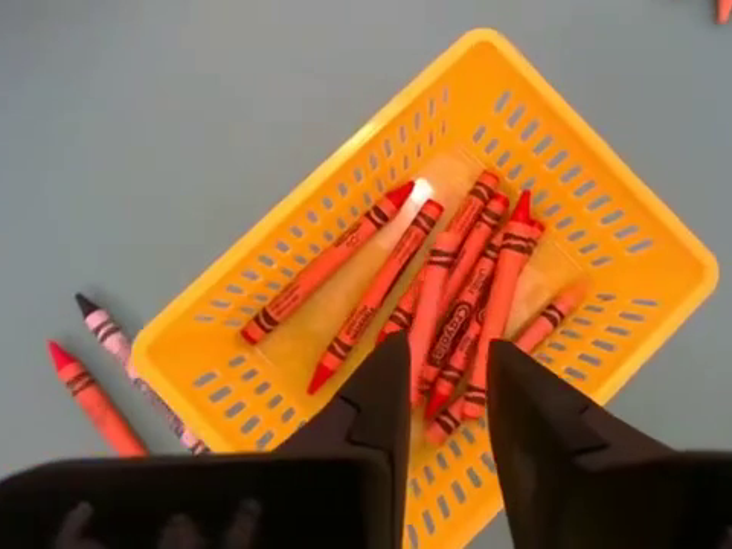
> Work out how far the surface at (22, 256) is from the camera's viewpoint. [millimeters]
212
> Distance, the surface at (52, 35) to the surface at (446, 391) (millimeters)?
221
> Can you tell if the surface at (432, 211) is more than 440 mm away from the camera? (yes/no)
No
